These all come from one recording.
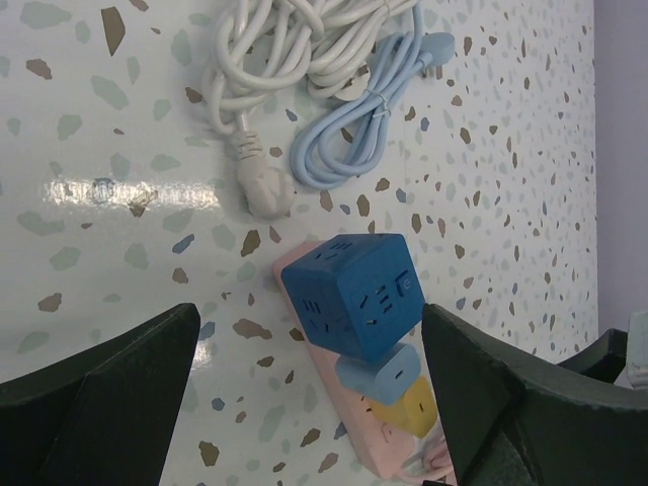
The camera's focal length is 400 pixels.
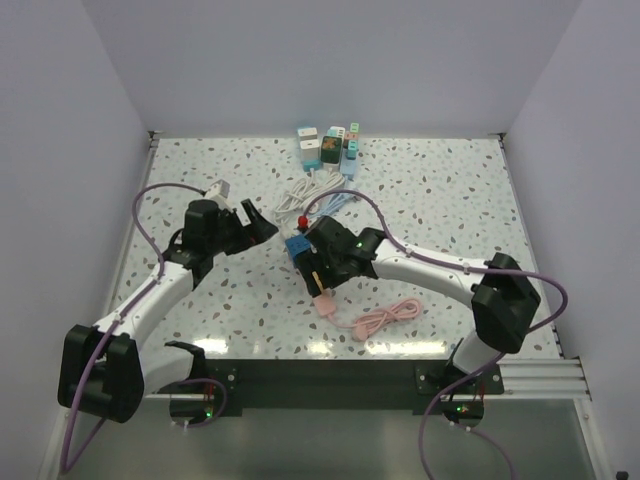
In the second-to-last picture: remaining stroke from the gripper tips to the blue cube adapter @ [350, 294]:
42 mm
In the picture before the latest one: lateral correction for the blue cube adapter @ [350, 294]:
Right 19 mm
